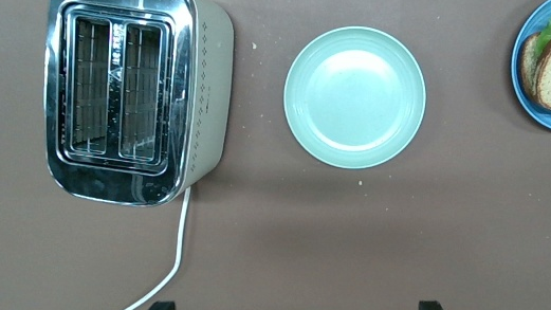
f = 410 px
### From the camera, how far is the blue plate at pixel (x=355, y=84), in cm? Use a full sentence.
Relative to the camera, the blue plate at pixel (x=355, y=84) sits at a depth of 59 centimeters.

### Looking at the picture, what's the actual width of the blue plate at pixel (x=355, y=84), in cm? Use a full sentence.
The span of the blue plate at pixel (x=355, y=84) from edge to edge is 20 centimeters.

